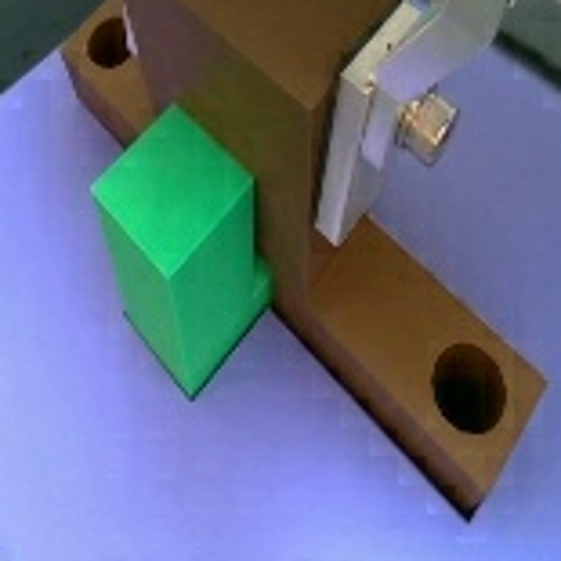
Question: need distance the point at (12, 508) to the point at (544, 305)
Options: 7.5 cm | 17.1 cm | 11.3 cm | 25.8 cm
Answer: 17.1 cm

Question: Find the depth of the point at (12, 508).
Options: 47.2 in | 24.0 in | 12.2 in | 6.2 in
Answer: 6.2 in

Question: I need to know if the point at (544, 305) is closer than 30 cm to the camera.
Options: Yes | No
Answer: Yes

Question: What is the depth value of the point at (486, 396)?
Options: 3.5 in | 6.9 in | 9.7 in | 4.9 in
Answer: 6.9 in

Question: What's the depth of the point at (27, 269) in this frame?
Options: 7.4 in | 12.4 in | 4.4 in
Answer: 7.4 in

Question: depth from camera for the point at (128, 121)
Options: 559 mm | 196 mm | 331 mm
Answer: 196 mm

